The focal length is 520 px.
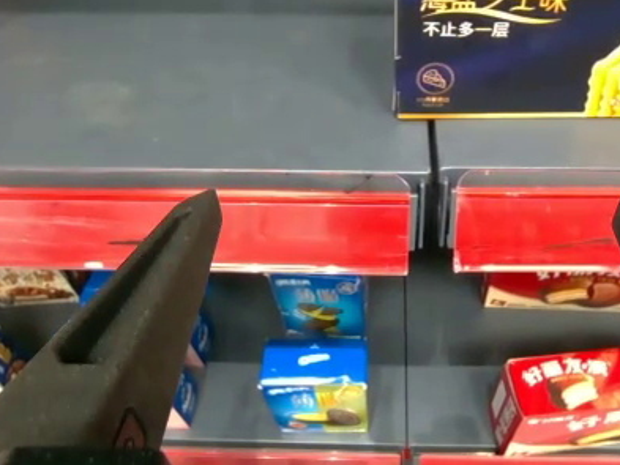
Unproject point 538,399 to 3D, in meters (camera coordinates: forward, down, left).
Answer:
(0.445, 0.152, -0.207)

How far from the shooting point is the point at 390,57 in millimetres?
280

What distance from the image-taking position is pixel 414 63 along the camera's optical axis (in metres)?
0.22

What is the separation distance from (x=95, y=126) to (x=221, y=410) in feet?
1.34

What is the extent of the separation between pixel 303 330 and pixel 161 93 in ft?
1.18

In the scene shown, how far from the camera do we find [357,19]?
306 millimetres

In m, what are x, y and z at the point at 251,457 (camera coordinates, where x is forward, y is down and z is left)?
(0.568, 0.241, 0.060)

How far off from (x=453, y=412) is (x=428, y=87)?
42.6cm

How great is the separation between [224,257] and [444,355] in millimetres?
410

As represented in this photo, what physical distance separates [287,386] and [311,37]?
0.31m

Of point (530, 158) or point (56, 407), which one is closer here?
point (56, 407)

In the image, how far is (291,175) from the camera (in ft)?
0.77

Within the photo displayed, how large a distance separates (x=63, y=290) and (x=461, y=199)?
0.59m

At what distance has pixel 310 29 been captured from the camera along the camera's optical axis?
30.4 cm

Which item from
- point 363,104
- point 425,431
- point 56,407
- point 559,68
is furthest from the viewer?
point 425,431

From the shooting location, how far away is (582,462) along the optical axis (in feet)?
1.61

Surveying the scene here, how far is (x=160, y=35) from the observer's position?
31.6 centimetres

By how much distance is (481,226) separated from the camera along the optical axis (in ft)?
0.72

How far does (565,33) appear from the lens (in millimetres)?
199

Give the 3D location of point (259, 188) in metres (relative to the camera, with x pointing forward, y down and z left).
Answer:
(0.240, -0.020, 0.022)

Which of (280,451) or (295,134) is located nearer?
(295,134)

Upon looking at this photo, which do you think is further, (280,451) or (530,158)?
(280,451)

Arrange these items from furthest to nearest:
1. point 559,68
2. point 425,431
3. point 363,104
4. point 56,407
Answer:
1. point 425,431
2. point 363,104
3. point 559,68
4. point 56,407
